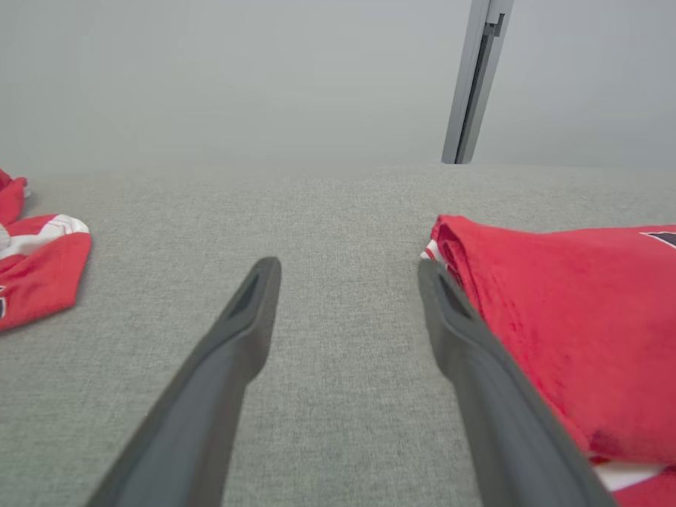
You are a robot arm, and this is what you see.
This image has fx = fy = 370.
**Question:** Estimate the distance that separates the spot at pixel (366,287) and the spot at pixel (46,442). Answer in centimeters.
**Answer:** 17.7

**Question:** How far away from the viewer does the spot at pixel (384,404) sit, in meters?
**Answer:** 0.176

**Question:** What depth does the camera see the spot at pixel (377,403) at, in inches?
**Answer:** 7.0

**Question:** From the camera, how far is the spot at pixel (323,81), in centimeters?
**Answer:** 61.9

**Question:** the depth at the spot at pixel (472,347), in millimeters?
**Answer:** 72

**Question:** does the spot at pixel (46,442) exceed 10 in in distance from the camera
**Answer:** Nope.

